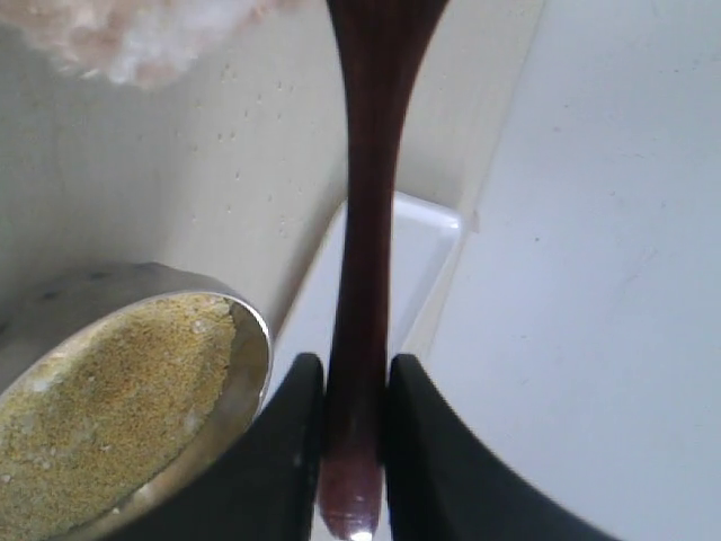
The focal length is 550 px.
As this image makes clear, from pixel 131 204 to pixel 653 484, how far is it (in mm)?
486

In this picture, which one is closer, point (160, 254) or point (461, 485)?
point (461, 485)

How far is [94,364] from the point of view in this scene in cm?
22.5

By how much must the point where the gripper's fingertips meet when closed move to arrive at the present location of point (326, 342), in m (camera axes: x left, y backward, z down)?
(0.024, -0.308, 0.041)

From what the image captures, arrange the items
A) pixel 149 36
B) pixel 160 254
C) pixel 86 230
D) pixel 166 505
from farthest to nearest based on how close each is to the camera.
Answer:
pixel 160 254
pixel 86 230
pixel 149 36
pixel 166 505

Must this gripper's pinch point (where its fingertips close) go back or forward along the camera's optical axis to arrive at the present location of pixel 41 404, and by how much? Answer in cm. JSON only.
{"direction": "forward", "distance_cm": 9.3}

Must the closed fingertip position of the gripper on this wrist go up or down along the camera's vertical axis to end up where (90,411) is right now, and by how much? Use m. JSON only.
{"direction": "down", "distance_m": 0.037}

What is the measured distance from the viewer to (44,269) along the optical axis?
22.5 cm

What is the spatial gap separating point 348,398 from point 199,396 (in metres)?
0.18

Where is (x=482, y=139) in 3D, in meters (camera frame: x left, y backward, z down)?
(-0.106, -0.476, -0.092)

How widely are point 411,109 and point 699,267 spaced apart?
0.807ft

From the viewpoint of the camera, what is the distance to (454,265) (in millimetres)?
562

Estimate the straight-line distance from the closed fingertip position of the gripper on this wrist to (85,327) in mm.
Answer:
102

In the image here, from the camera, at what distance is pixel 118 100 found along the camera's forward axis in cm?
21.7

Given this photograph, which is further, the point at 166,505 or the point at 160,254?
the point at 160,254

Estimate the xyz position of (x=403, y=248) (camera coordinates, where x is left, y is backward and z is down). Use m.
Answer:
(-0.038, -0.455, 0.001)

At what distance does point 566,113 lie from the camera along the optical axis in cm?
45.2

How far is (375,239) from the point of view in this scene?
0.10 m

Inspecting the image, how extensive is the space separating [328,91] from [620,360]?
0.35m

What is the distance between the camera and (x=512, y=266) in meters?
0.52

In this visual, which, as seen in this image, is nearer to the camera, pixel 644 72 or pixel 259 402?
pixel 259 402

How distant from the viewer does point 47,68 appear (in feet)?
0.63

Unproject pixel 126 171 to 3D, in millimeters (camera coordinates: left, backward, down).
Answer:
(97, -233, -31)

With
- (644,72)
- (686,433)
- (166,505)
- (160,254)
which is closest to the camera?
(166,505)

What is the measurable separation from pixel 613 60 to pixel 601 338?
230 mm

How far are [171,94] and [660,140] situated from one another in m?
0.35

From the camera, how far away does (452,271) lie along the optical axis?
0.56 metres
